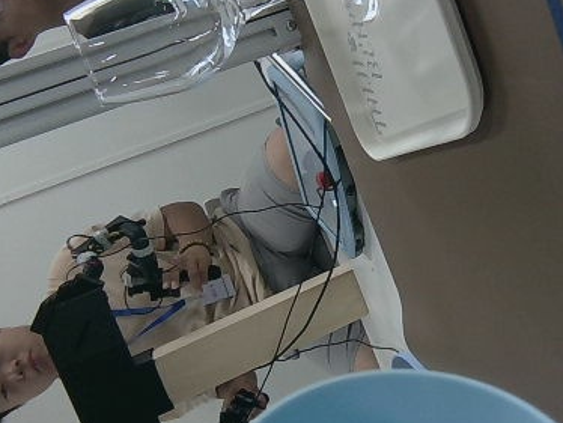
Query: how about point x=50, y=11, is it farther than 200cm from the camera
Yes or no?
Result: no
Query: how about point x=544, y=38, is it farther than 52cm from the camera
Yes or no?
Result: no
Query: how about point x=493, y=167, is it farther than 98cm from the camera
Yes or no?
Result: no
